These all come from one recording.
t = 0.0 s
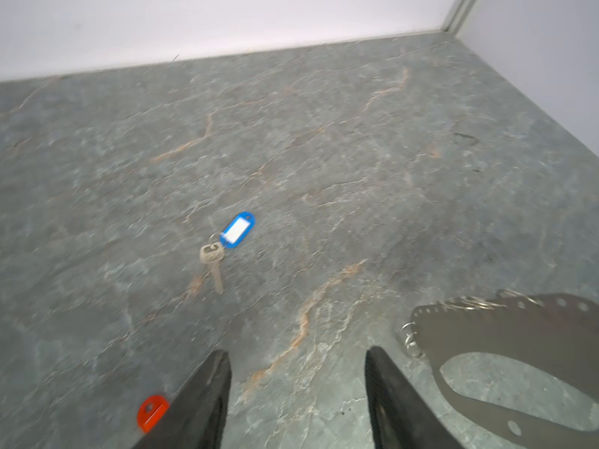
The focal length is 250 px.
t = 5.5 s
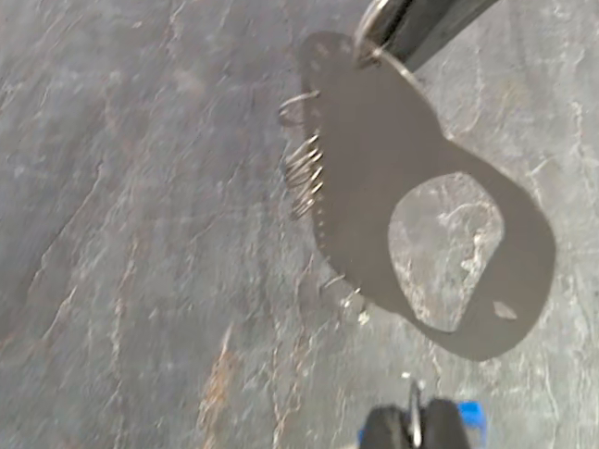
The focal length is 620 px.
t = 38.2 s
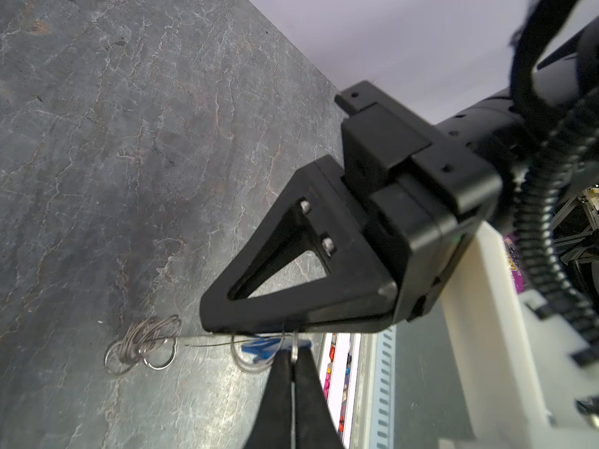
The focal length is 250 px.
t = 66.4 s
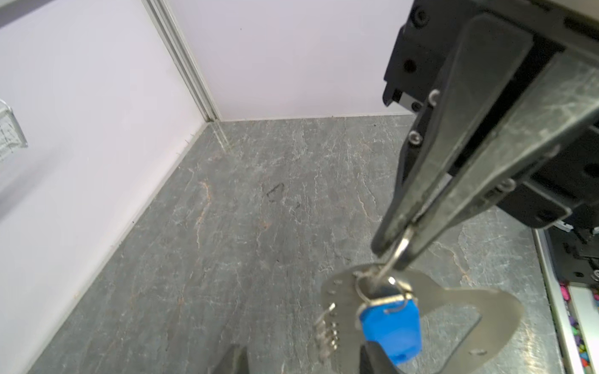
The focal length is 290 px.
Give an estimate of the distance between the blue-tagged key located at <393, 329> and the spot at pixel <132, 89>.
roughly 0.720 m
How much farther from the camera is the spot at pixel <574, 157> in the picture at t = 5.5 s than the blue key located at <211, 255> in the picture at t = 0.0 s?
0.048 m
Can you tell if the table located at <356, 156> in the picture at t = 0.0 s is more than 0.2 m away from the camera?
yes
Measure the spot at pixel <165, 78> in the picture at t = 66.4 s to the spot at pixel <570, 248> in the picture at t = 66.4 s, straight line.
roughly 0.840 m
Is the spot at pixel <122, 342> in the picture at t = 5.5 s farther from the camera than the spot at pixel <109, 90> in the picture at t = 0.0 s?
no
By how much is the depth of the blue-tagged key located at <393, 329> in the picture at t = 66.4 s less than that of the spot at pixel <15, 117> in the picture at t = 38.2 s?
0.091 m
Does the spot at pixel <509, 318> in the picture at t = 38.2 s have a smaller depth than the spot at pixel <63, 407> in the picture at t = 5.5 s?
yes
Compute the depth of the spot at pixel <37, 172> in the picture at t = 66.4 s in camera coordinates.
roughly 0.485 m
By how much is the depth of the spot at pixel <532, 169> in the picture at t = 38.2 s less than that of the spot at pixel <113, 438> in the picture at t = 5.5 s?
0.205 m
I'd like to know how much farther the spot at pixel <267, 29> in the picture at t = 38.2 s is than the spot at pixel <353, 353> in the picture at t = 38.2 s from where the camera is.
roughly 0.106 m
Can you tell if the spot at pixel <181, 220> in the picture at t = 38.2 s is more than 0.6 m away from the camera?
no
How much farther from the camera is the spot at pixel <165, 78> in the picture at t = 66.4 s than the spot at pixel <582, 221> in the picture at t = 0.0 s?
0.352 m
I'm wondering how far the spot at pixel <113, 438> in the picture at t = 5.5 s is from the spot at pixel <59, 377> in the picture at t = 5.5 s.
roughly 0.038 m
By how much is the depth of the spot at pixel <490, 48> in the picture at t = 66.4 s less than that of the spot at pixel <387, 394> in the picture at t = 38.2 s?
0.248 m
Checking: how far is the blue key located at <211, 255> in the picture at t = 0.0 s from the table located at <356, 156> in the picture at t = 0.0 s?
roughly 0.240 m
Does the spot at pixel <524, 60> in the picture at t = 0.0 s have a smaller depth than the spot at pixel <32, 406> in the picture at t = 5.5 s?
no
